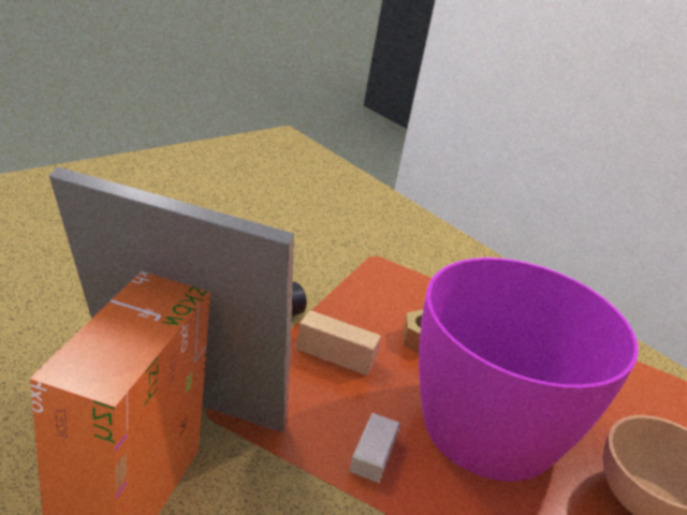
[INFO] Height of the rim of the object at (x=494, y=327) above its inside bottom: 10.9 centimeters
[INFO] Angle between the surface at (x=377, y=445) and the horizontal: 0 degrees
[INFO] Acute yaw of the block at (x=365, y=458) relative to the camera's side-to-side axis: 71 degrees
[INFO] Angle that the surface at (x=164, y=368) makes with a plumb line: 0 degrees
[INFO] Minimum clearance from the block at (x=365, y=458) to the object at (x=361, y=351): 6.0 centimeters
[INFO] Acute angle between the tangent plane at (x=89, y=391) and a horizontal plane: 1 degree
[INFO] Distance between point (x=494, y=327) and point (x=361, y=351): 11.3 centimeters
